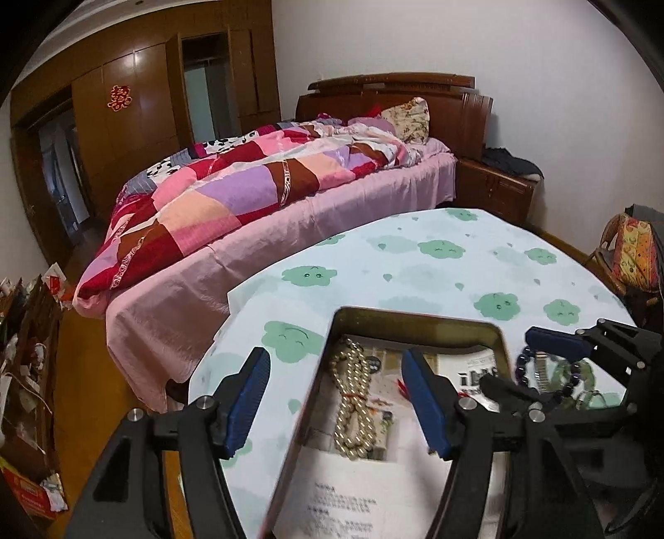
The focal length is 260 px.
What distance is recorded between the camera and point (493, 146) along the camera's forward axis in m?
1.359

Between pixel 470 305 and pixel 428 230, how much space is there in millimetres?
156

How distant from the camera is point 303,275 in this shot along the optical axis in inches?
12.06

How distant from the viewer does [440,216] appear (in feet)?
1.311

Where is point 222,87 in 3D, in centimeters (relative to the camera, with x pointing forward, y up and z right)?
(229.3, 253.8, -144.2)

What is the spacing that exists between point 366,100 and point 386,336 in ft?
7.135

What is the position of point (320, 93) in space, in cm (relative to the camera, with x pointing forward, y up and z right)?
(205.4, 195.9, -14.5)

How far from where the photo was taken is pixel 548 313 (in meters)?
0.234

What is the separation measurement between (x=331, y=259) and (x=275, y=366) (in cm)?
16.5

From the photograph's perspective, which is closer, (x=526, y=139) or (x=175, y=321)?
(x=175, y=321)

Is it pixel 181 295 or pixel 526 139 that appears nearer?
pixel 181 295

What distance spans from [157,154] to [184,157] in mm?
1307

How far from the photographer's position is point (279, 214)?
0.797 m

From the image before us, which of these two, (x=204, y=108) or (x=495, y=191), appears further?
(x=204, y=108)

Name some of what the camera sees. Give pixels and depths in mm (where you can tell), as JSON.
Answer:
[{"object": "tin box", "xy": [419, 317], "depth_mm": 201}, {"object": "pearl necklace", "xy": [353, 409]}]

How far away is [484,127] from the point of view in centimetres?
119.6

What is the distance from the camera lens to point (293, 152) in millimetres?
1006

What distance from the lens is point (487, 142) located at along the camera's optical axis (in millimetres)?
1376
